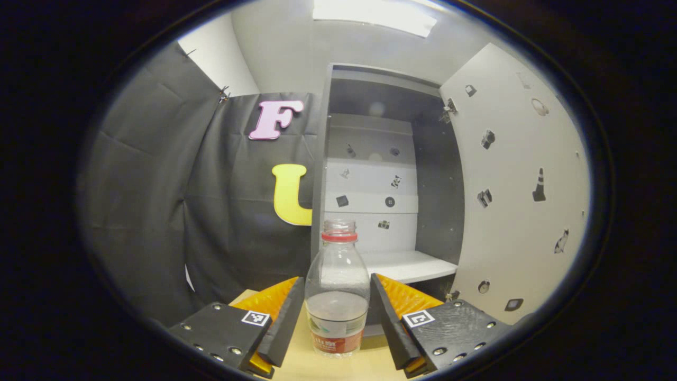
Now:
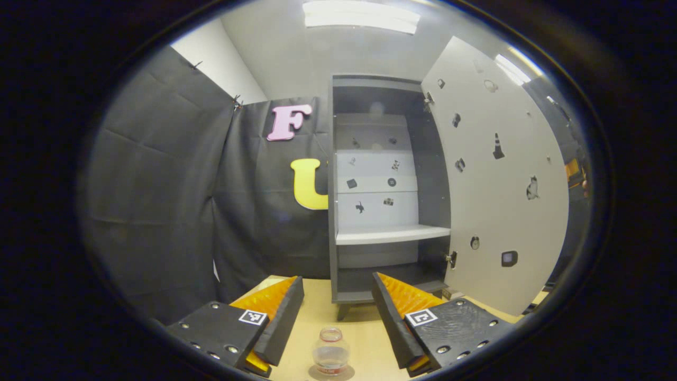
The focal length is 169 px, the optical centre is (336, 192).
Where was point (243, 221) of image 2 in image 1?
[216, 231]
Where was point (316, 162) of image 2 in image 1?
[302, 169]
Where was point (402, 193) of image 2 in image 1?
[400, 216]
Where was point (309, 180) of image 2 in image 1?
[292, 190]
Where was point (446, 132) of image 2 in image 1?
[470, 152]
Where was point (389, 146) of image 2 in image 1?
[389, 157]
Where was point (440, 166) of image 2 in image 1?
[454, 192]
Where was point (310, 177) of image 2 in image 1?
[294, 186]
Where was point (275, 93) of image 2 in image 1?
[268, 87]
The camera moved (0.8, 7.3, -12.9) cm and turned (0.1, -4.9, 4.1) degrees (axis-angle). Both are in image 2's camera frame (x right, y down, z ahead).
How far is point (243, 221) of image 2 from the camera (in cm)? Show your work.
Same point in image 1: (216, 231)
Lens distortion: too large to triangulate
Depth ≈ 82.4 cm
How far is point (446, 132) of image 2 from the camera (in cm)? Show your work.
Same point in image 1: (470, 152)
Lens distortion: too large to triangulate
Depth ≈ 41.7 cm
